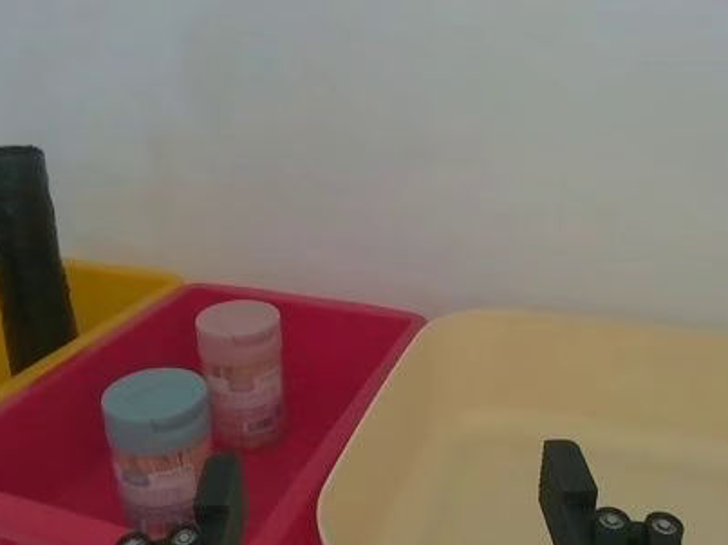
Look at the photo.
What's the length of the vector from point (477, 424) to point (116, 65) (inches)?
14.2 in
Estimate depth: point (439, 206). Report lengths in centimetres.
47.6 cm
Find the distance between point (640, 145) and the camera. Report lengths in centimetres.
41.6 cm
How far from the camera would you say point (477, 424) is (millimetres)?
436 mm
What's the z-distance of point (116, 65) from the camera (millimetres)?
526 mm
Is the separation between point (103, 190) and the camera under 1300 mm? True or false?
true
